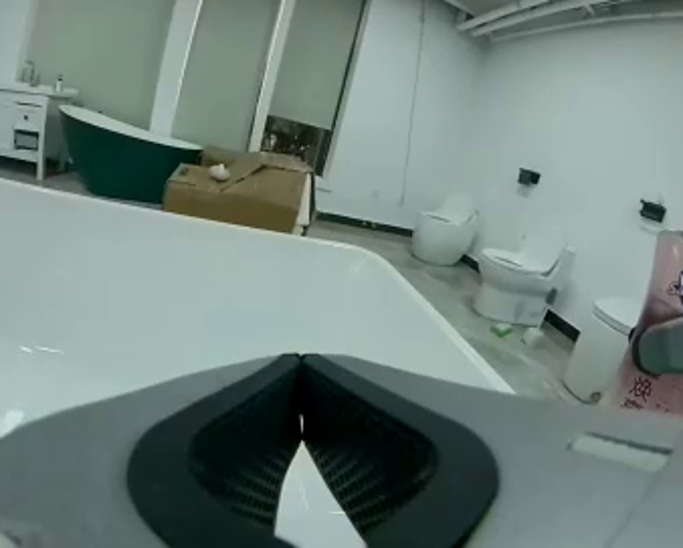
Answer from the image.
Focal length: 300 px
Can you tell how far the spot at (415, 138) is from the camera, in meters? 3.194 meters.
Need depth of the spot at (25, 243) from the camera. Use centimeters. 51.6 centimeters.
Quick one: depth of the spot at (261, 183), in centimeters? 154.6 centimeters.
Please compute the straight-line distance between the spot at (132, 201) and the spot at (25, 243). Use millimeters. 1965 millimeters.
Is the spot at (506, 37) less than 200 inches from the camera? Yes.
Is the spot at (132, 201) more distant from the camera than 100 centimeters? Yes.
